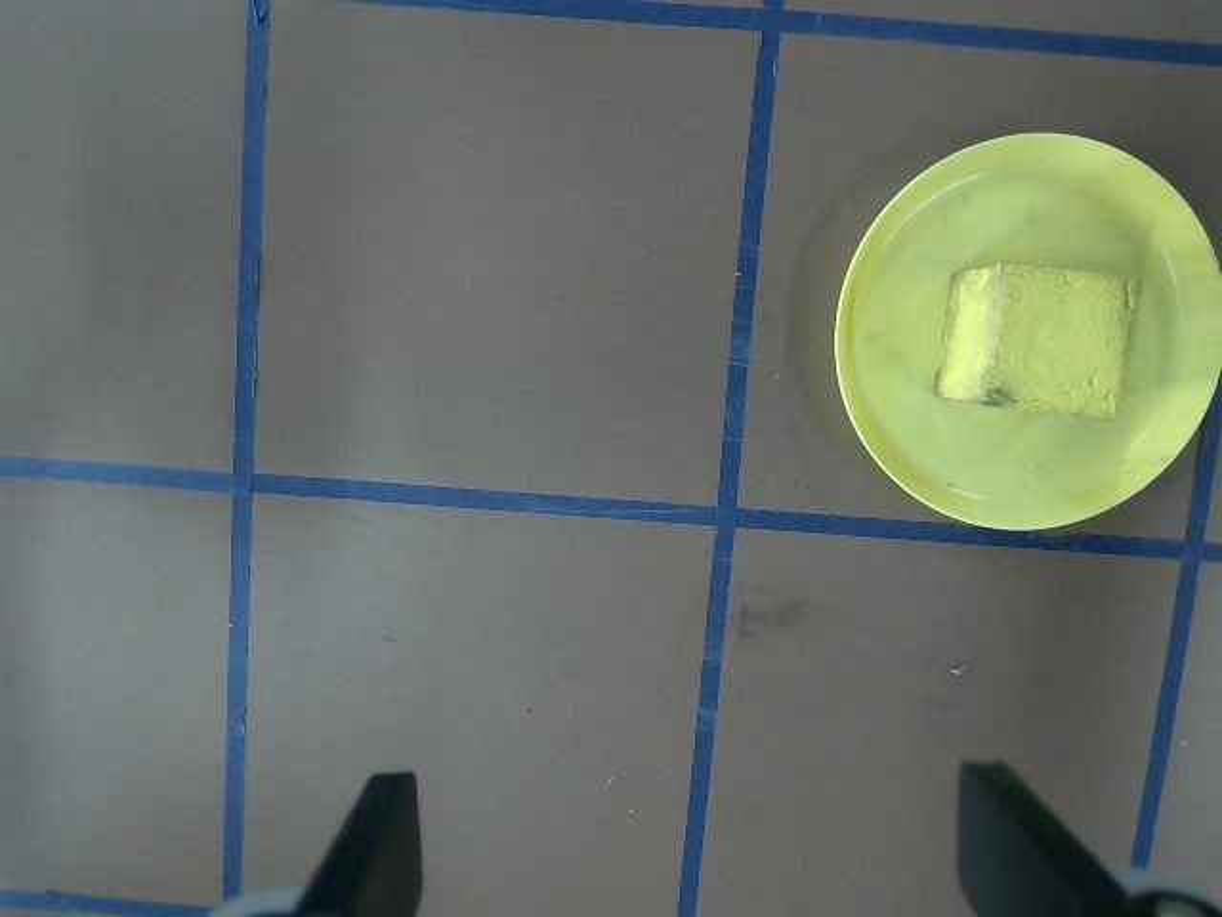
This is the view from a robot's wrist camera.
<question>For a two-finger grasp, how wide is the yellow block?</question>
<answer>8.0 cm</answer>
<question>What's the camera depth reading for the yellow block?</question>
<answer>37.1 cm</answer>
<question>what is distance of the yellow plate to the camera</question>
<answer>43.3 cm</answer>
